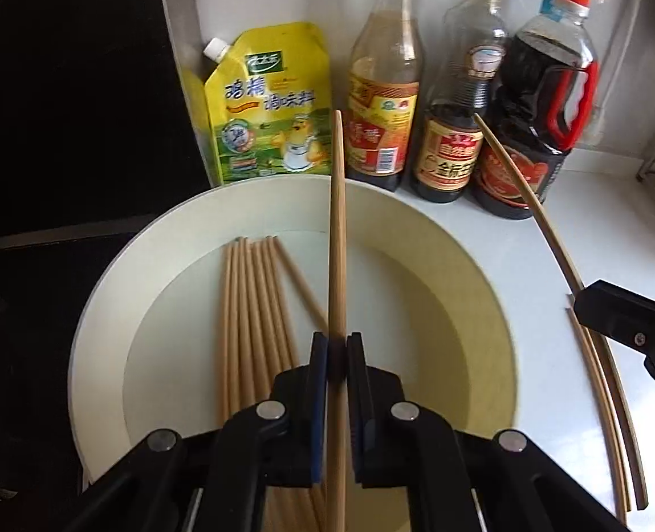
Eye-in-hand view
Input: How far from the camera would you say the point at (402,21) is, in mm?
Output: Roughly 225 mm from the viewpoint.
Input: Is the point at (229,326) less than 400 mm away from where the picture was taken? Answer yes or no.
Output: Yes.
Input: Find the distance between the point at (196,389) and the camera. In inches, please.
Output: Estimated at 9.1 in.
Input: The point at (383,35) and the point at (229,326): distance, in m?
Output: Best guess: 0.261 m.
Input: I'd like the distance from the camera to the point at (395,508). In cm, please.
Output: Depth: 18.4 cm.
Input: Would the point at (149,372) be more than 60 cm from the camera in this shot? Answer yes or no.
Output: No.
